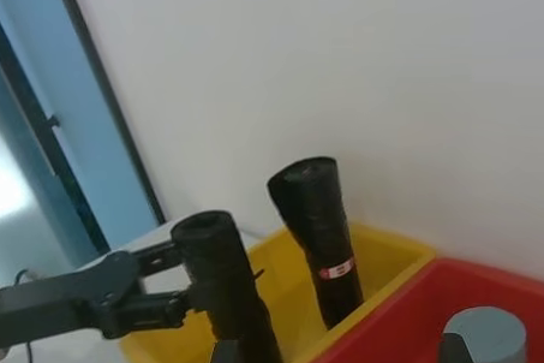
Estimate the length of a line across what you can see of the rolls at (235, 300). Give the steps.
Real span ≈ 5.0 cm
Edge pixels: (197, 311), (258, 294)
Span in the image = √((258 - 197)² + (311 - 294)²) = 63 px
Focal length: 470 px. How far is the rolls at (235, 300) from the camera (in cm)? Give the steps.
Distance = focal length · real span / span in the image = 470 · 5.0 / 63 = 37.3 cm
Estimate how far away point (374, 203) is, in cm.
47.2
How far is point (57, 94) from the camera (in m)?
1.110
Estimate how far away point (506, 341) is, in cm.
28.9
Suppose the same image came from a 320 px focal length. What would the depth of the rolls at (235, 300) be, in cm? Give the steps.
Distance = focal length · real span / span in the image = 320 · 5.0 / 63 = 25.4 cm
